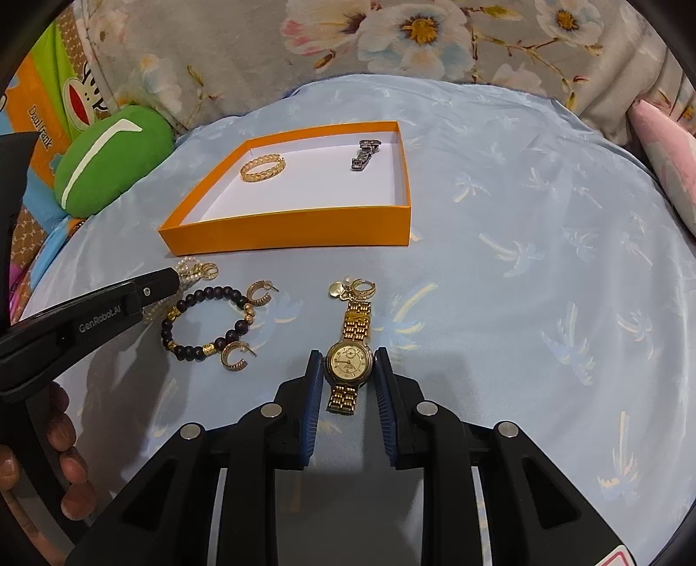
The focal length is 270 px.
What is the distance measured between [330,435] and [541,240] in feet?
0.65

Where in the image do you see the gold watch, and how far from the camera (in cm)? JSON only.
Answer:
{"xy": [349, 363], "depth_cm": 11.8}

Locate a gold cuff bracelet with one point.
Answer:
[262,168]

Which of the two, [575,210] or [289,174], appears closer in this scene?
[575,210]

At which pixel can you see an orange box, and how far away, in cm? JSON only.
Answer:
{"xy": [287, 237], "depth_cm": 18.2}

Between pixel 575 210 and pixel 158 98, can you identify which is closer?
pixel 575 210

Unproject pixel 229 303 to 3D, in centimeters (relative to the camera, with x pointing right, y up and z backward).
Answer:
(-8.0, -0.7, -16.6)

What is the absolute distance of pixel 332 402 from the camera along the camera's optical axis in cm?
11.5

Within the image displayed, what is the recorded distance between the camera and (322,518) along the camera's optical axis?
0.274 ft

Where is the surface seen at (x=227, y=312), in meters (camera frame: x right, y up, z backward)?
(-0.079, -0.013, -0.161)

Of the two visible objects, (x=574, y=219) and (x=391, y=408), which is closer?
(x=391, y=408)

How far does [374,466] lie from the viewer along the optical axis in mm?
97

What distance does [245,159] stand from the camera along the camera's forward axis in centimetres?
31.5

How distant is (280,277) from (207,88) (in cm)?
57.8

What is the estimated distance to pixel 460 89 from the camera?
0.36m

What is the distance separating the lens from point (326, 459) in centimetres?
10.1

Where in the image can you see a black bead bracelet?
(205, 322)

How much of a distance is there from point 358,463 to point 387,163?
27.1 centimetres

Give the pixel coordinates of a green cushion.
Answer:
[113, 159]

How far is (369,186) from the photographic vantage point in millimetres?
236

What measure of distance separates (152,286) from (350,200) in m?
0.17

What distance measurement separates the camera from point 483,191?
215 millimetres
